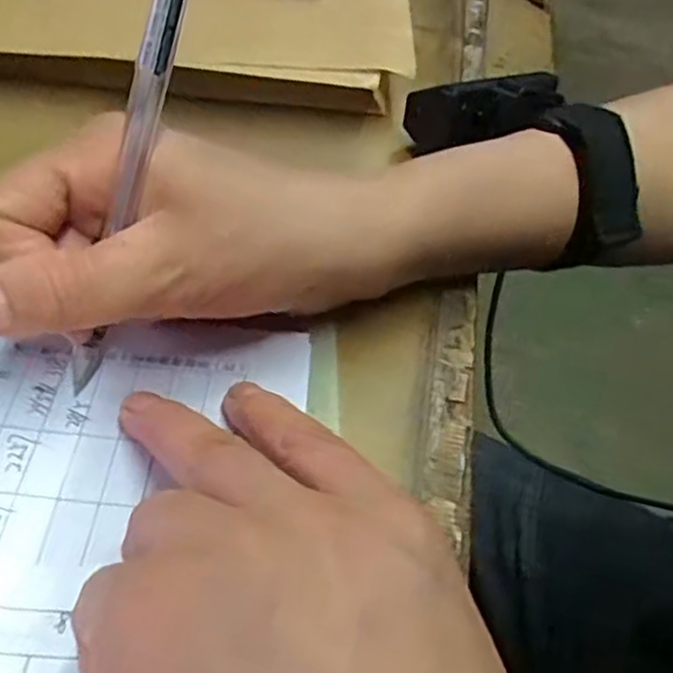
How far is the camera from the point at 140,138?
0.626 ft

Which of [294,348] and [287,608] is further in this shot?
[294,348]

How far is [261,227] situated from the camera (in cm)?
20.4

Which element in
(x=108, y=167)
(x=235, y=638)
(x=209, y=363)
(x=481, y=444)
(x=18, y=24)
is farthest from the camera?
(x=481, y=444)

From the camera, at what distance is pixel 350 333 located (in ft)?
0.816

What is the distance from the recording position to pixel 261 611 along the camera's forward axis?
118 millimetres

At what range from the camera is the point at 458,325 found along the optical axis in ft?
0.884

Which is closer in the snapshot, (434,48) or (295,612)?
(295,612)

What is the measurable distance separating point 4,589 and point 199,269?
9.7cm

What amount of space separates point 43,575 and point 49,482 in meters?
0.027

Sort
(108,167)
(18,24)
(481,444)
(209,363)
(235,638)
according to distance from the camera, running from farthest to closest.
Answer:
(481,444) > (18,24) > (209,363) > (108,167) > (235,638)

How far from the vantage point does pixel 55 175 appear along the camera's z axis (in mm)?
191

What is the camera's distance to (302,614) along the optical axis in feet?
0.389

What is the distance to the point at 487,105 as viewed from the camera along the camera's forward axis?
0.963 ft

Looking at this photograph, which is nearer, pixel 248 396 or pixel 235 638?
pixel 235 638

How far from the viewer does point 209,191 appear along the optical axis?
201mm

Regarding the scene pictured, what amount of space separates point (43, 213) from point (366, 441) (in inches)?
4.65

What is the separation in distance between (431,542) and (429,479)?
0.079 meters

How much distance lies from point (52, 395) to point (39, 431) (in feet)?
0.044

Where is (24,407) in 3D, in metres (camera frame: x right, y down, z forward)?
(-0.097, 0.022, 0.214)

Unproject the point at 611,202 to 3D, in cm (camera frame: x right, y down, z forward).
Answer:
(10.0, -4.9, 26.0)

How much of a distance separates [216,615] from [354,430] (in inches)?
4.48

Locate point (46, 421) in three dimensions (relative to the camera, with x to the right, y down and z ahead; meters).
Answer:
(-0.089, 0.026, 0.212)
